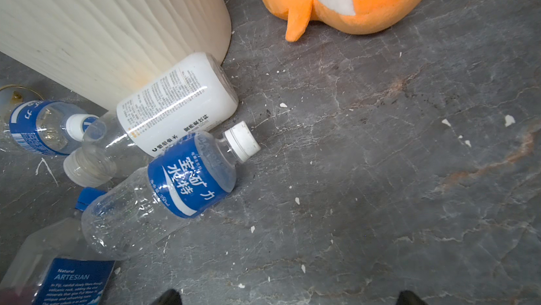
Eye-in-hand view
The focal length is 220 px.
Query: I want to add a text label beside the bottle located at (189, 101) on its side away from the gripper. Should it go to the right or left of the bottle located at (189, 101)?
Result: left
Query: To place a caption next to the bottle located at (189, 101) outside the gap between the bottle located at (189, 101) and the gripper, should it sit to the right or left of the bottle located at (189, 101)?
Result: left
